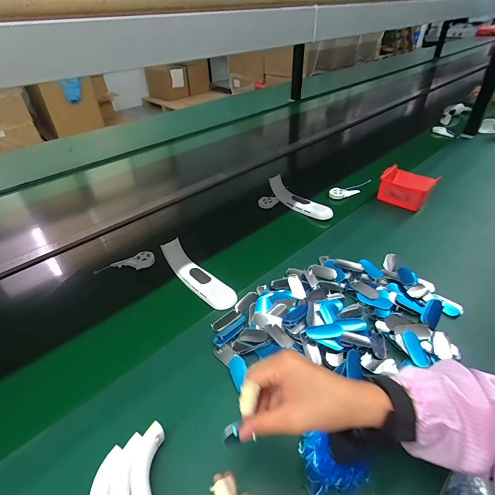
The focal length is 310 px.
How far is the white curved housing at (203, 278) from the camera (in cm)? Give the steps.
Opposite edges: (162, 244), (230, 308)
True span ≈ 18.5 cm
Span in the image = √((230 − 162)² + (308 − 244)²) = 93 px
Distance from the camera = focal length × true span / span in the image = 310 × 18.5 / 93 = 61.7 cm
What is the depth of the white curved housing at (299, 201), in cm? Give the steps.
Opposite edges: (268, 180), (329, 219)
True span ≈ 19.9 cm
Span in the image = √((329 − 268)² + (219 − 180)²) = 72 px
Distance from the camera = focal length × true span / span in the image = 310 × 19.9 / 72 = 85.7 cm
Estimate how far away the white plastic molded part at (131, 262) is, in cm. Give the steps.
Opposite edges: (94, 274), (154, 253)
True span ≈ 14.0 cm
Span in the image = √((154 − 94)² + (274 − 253)²) = 64 px
Distance from the camera = focal length × true span / span in the image = 310 × 14.0 / 64 = 67.8 cm
